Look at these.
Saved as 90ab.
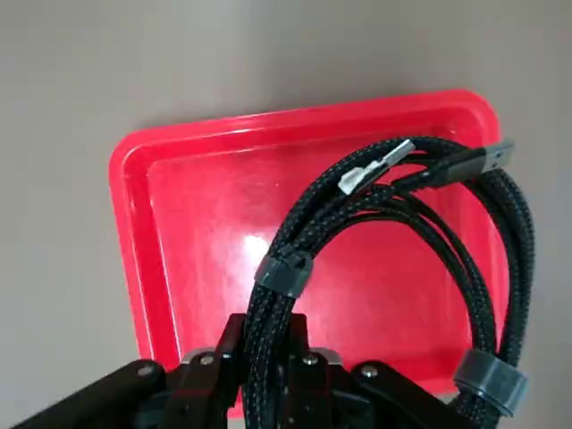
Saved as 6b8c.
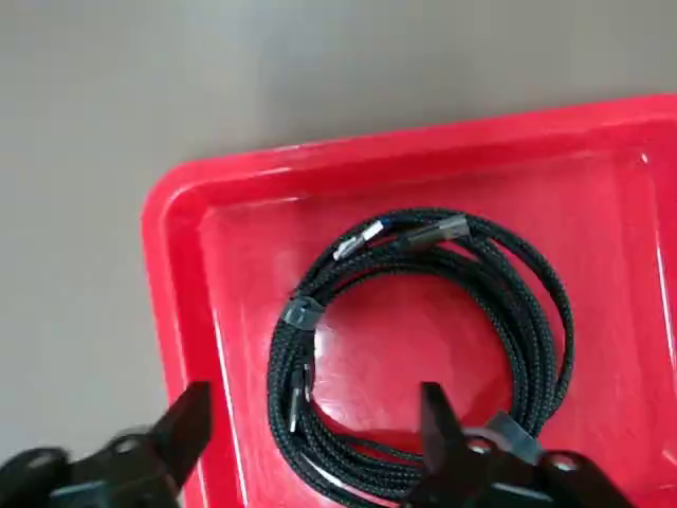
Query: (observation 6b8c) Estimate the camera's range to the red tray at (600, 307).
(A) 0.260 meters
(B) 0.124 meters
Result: A
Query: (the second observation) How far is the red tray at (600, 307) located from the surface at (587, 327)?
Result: 0.016 meters.
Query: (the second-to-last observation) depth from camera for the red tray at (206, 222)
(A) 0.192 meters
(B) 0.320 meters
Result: B
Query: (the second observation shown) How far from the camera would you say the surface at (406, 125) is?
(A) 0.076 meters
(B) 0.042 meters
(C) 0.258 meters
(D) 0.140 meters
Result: C
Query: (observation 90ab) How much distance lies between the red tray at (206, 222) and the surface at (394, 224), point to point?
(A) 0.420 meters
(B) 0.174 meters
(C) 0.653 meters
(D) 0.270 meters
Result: B
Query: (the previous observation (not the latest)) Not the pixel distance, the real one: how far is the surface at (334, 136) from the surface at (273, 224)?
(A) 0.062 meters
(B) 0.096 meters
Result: B
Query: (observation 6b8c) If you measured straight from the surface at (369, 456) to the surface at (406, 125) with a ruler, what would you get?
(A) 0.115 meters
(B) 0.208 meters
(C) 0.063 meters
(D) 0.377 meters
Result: B
